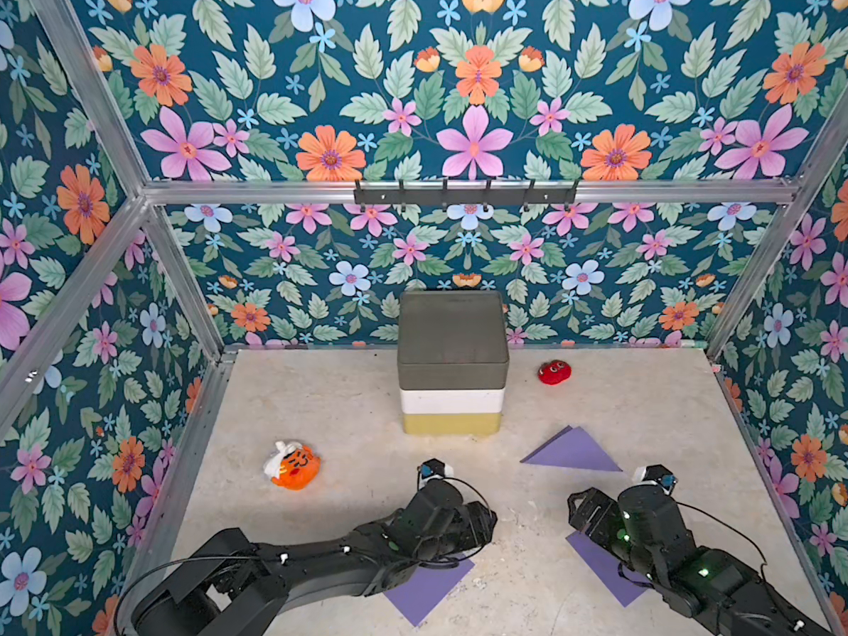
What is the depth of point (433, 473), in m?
0.82
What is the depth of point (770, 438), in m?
1.06
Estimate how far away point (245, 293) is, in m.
1.15
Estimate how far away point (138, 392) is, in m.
0.99
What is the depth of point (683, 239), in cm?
104.9
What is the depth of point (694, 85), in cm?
82.4
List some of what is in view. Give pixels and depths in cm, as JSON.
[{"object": "small red toy", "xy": [553, 373], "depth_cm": 113.8}, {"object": "orange tiger plush toy", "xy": [292, 465], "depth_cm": 96.4}, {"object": "grey white yellow stacked box", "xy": [454, 345], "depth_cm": 118.9}]
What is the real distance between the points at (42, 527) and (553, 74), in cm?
102.3
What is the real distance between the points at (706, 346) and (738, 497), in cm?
40.7
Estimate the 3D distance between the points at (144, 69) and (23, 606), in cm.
80.8
